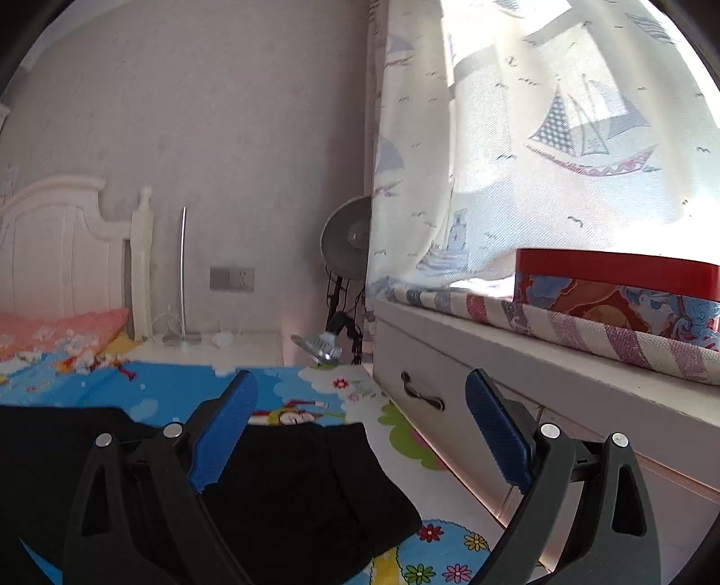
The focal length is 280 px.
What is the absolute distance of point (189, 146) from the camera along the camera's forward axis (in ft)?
2.692

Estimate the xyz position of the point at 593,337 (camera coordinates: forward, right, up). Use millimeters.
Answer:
(179, 203, -34)

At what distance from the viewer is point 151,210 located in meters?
0.811

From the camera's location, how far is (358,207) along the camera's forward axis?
750mm

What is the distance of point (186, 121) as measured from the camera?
2.603 ft

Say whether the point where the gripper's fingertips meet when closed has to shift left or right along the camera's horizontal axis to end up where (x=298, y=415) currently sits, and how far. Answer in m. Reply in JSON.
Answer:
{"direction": "left", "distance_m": 0.102}

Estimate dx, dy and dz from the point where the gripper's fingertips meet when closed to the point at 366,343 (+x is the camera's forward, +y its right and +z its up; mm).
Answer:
(583, 12, -80)

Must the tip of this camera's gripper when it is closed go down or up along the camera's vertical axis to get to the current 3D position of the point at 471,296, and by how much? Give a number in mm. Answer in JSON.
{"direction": "up", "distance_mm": 39}

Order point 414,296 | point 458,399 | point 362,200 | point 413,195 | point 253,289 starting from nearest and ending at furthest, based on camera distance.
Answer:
1. point 458,399
2. point 414,296
3. point 413,195
4. point 362,200
5. point 253,289

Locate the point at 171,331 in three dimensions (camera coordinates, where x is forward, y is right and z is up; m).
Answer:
(0.830, -0.694, -0.121)

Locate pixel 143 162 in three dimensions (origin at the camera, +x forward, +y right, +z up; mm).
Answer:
(764, -896, 556)

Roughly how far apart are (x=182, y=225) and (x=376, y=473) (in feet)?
3.128

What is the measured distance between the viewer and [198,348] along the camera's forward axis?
0.754m

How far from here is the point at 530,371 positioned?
0.653 ft

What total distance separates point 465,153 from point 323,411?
0.461 m

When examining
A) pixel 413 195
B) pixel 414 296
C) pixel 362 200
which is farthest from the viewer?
pixel 362 200

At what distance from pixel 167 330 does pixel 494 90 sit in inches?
45.44

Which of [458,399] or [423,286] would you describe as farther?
[423,286]

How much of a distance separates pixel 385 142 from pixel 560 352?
1.787 feet

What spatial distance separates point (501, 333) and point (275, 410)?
1.168 ft

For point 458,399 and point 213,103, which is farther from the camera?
point 213,103

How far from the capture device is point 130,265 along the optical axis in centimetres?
77.3

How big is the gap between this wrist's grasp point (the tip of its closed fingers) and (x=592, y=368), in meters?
0.184

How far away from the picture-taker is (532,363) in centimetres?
19.8

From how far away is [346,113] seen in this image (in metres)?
0.974

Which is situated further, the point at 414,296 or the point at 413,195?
the point at 413,195

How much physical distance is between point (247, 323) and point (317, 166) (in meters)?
0.663
